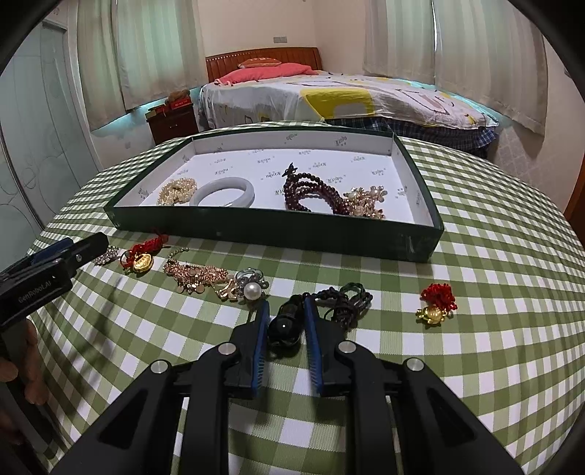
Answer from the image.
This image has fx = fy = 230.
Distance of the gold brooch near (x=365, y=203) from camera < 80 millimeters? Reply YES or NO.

NO

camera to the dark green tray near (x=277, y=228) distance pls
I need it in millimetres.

157

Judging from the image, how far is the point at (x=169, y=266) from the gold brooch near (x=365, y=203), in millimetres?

171

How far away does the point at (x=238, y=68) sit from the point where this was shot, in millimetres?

1758

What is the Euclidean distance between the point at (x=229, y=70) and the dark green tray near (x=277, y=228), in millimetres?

2524

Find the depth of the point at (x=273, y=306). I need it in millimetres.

137

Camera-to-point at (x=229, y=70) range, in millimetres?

1738

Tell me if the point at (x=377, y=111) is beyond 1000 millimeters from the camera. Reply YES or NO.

NO

